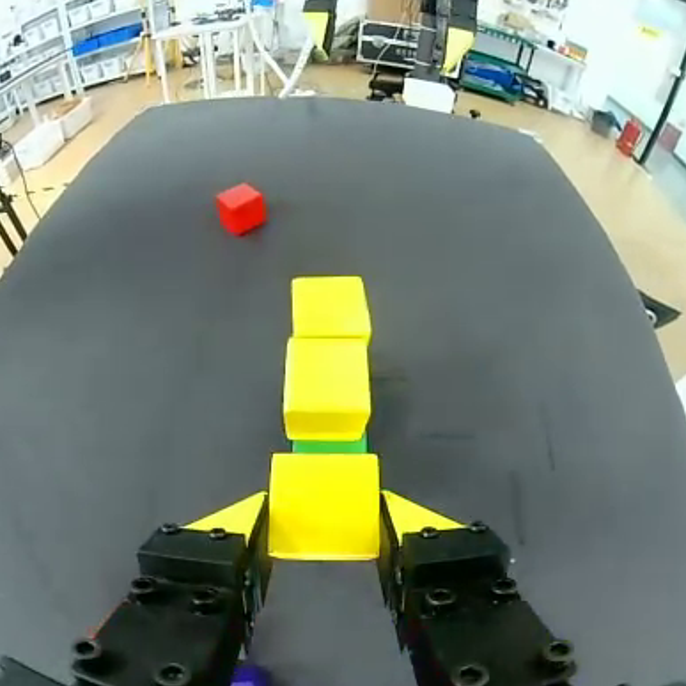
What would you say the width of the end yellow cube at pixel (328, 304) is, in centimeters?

~3.0 cm.

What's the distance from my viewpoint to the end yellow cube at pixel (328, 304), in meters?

~0.149 m.

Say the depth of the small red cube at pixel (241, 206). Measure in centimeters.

~27.8 cm.

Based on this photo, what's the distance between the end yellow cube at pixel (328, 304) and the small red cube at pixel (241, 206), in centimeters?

~18.1 cm.

